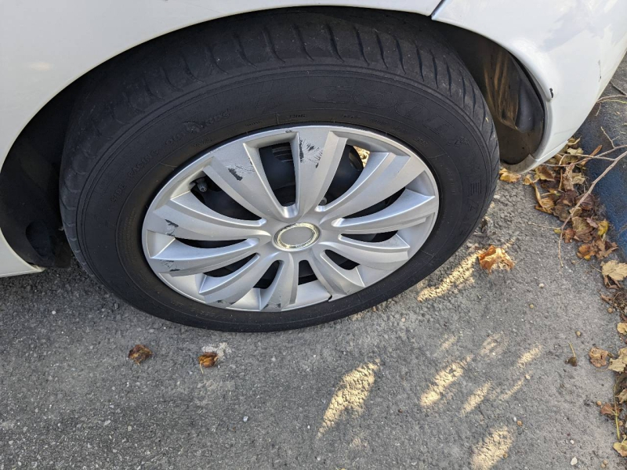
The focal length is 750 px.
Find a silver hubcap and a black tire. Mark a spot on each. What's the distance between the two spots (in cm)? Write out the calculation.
Silver hubcap: at (290, 222), depth ≈ 103.7 cm
Black tire: at (264, 95), depth ≈ 89.2 cm
Gap across the image ≈ 15.1 cm
Depth gap = 103.7 − 89.2 = 14.5 cm
Straight-line distance = √(gap across the image² + depth gap²) = √(15.1² + 14.5²) = 20.9 cm
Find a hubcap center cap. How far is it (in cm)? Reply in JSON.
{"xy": [296, 236], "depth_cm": 107.1}
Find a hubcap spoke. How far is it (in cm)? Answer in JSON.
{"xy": [201, 222], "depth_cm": 100.4}
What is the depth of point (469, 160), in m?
1.020
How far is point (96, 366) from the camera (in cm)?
119.8
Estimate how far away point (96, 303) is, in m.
1.257
